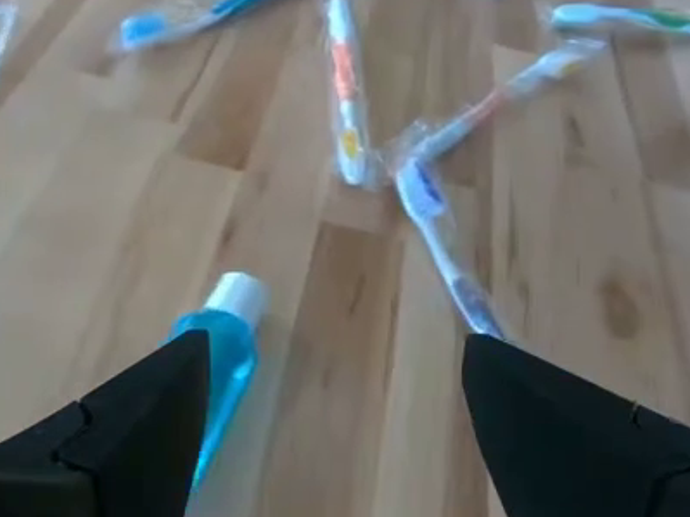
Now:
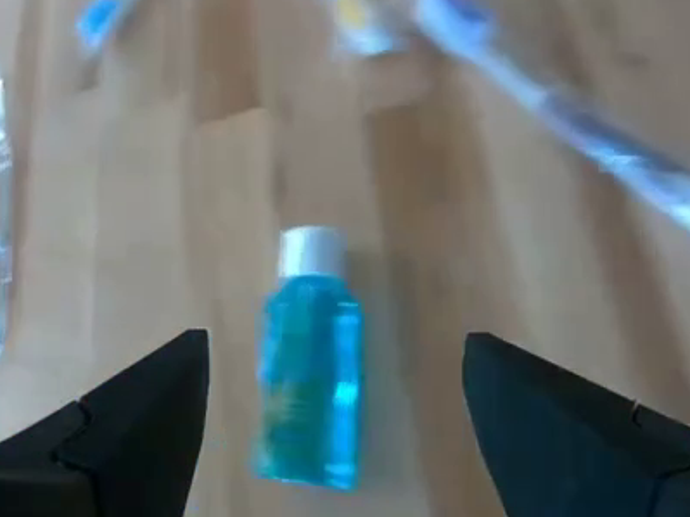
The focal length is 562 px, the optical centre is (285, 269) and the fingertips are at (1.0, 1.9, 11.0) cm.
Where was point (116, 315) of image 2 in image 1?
[19, 266]
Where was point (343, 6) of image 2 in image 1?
[345, 138]
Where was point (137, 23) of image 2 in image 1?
[170, 52]
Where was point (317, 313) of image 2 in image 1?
[224, 346]
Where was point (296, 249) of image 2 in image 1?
[227, 289]
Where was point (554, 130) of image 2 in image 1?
[457, 305]
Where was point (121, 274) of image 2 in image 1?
[42, 235]
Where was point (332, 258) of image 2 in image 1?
[252, 312]
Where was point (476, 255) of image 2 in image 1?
[364, 369]
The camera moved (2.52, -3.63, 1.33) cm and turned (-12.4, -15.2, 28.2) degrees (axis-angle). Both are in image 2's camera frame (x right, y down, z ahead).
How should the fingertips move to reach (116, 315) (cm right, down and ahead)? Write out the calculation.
Same point in image 1: (19, 266)
Lens distortion: small
Without the rotation = (19, 266) rotated by (12.4, 15.2, -28.2) degrees = (178, 235)
Parallax in y = 235 - 315 = -80 px
Pixels from centre = 235 - 269 = -34 px
Depth = (focal length * move down - pixels from centre * move ahead) / parallax = (562 * (-3.63) - (-34) * 1.33) / (-80) = (-2040.06 - (-45.22)) / (-80) = -1994.84 / (-80) = 24.9 cm
Right of the camera = (x - centre x) * depth / focal length = (116 - 285) * 24.9 / 562 = -7.5 cm
Down from the camera = (y - centre y) * depth / focal length = (315 - 269) * 24.9 / 562 = 2.0 cm
Offset = (right, down, depth) - fingertips = (-7.5, 2.0, 24.9) - (1.0, 1.9, 11.0) = (-8.5, 0.1, 13.9) cm
Would the fingertips close on that exact spot? no
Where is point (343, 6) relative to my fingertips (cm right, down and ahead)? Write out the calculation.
Same point in image 1: (345, 138)
Lens distortion: small
Without the rotation = (345, 138) rotated by (12.4, 15.2, -28.2) degrees = (396, -60)
Parallax in y = -60 - 6 = -66 px
Pixels from centre = -60 - 269 = -329 px
Depth = (focal length * move down - pixels from centre * move ahead) / parallax = (562 * (-3.63) - (-329) * 1.33) / (-66) = (-2040.06 - (-437.57)) / (-66) = -1602.49 / (-66) = 24.3 cm
Right of the camera = (x - centre x) * depth / focal length = (343 - 285) * 24.3 / 562 = 2.5 cm
Down from the camera = (y - centre y) * depth / focal length = (6 - 269) * 24.3 / 562 = -11.4 cm
Offset = (right, down, depth) - fingertips = (2.5, -11.4, 24.3) - (1.0, 1.9, 11.0) = (1.5, -13.3, 13.3) cm
Would the fingertips close on that exact spot? no
